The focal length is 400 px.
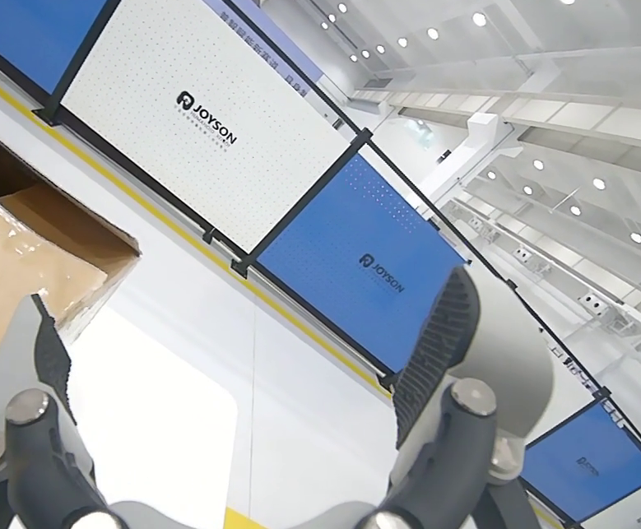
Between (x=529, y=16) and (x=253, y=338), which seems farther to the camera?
(x=529, y=16)

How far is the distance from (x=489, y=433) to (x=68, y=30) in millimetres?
2636

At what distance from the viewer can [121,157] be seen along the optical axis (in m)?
2.250

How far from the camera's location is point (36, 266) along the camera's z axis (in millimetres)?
264

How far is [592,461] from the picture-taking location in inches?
138.77

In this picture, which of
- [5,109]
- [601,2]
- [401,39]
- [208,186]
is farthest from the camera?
[401,39]

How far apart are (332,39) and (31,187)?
7570 millimetres

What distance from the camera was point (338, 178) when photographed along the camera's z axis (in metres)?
2.464

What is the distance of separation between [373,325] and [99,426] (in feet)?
8.460

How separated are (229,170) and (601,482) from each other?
4011 millimetres

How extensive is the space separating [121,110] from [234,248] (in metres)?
1.094

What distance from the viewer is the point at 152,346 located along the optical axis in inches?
21.42

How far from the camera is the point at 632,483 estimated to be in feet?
12.093

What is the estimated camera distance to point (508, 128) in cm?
658.2

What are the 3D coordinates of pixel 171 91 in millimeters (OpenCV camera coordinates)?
(-856, -958, 2142)

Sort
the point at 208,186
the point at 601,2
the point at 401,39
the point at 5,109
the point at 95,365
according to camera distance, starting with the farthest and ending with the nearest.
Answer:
the point at 401,39 → the point at 601,2 → the point at 208,186 → the point at 5,109 → the point at 95,365

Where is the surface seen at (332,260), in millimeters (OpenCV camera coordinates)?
(59, 18, 2674)

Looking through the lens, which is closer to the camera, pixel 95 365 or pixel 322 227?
pixel 95 365

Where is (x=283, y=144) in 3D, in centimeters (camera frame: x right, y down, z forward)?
(-23.4, -67.8, 235.2)

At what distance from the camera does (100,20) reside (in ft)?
6.316

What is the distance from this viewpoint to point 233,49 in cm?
210.1

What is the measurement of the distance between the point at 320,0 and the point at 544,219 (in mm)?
5284

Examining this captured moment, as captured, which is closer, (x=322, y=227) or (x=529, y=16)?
(x=322, y=227)
